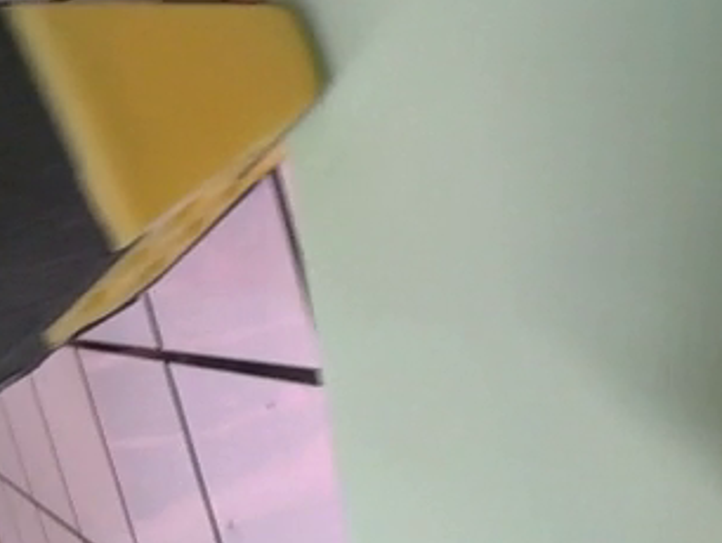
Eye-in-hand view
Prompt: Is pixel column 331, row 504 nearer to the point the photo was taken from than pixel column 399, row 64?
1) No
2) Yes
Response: 1

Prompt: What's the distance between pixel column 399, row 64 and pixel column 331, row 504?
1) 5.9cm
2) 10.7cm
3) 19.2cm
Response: 2

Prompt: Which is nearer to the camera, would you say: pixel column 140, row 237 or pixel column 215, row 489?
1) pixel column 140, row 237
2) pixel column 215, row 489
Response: 1

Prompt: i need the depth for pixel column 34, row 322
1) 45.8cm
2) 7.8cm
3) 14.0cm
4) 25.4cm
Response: 3

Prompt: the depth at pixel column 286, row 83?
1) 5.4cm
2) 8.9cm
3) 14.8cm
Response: 3

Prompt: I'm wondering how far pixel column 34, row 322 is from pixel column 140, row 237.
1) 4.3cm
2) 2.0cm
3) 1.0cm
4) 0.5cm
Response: 2

